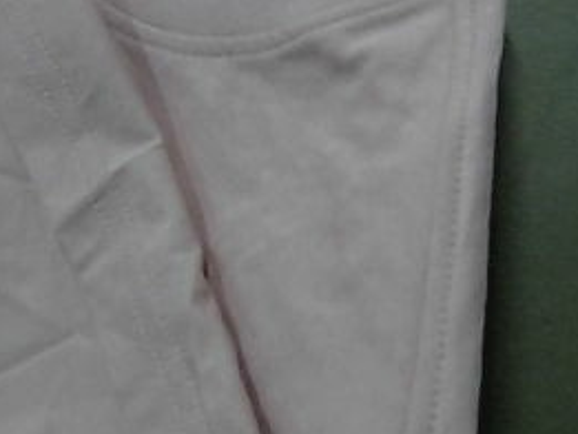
Question: How far away from the viewer does the point at (171, 379) sit?
[a] 5.0 inches
[b] 9.0 inches
Answer: b

Question: how far between the point at (160, 222) and the point at (78, 21)
[a] 2.2 inches
[b] 4.3 inches
Answer: a

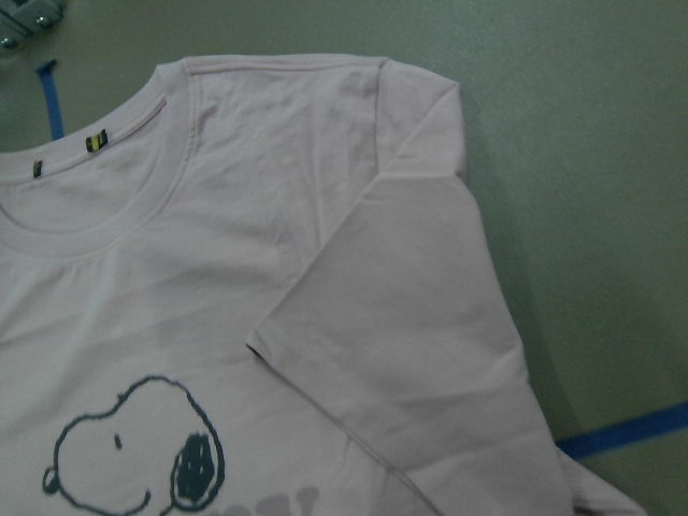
Question: How far away from the viewer does the point at (445, 298) sit?
[a] 10.3 inches
[b] 5.6 inches
Answer: a

Question: how far between the point at (445, 298) and the point at (148, 127)
[a] 4.1 inches
[b] 6.3 inches
[c] 9.7 inches
Answer: c

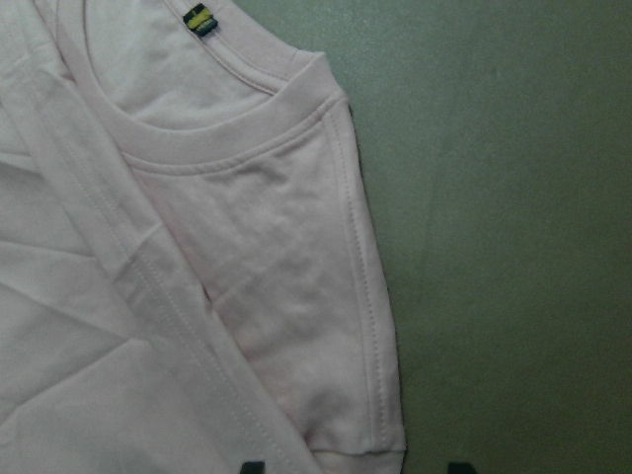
Question: How far away from the viewer does the point at (533, 124) sit?
[a] 4.1 inches
[b] 10.0 inches
[c] 6.4 inches
Answer: c

Question: how far between the point at (89, 57) and the point at (142, 185)
[a] 2.0 inches
[b] 2.9 inches
[c] 1.3 inches
[d] 4.4 inches
Answer: b

